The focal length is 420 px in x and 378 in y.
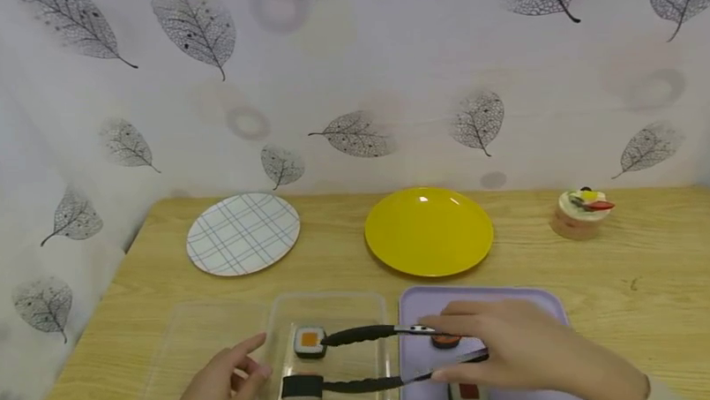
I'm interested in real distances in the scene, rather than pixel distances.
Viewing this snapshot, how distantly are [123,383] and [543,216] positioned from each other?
2.253ft

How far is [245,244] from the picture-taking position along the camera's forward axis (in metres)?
0.70

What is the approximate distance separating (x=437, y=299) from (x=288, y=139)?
36.0 centimetres

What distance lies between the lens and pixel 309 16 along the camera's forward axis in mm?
530

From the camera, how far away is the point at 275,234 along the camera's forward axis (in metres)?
0.71

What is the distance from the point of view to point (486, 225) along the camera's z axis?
0.66 meters

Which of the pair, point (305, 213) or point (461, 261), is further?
point (305, 213)

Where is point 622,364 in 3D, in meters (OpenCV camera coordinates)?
(0.228, 0.155, 0.368)

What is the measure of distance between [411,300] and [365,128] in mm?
299

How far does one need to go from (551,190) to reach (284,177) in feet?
1.52

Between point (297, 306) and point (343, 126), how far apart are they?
31.7 cm

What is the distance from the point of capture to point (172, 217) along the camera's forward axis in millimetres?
771

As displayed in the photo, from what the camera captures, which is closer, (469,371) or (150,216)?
(469,371)

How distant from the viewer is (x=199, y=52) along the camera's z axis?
570 millimetres

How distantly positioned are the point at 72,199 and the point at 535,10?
678mm

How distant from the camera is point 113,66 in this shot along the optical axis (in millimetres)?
595

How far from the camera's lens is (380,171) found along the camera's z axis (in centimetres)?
72.3

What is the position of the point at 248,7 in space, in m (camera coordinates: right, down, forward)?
(-0.135, -0.270, 0.523)

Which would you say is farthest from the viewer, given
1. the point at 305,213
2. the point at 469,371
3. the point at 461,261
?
the point at 305,213

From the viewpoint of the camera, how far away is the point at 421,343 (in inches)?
22.14

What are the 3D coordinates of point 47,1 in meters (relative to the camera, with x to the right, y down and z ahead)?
(-0.396, -0.284, 0.518)

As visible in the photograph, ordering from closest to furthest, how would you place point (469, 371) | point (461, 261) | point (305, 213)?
point (469, 371) → point (461, 261) → point (305, 213)

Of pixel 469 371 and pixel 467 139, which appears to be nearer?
pixel 469 371
